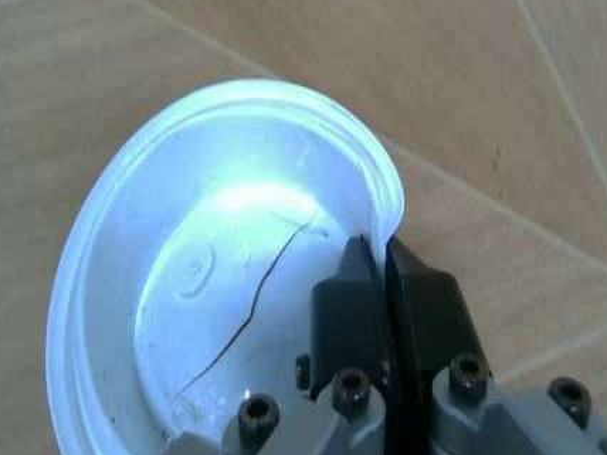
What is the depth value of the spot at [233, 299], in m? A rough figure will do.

0.13

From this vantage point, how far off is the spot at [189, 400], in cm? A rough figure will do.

13

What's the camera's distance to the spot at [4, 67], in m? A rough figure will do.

0.16

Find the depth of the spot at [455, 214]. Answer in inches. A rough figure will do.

5

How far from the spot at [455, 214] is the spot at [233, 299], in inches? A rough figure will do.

3

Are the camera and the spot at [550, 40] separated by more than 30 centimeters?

no

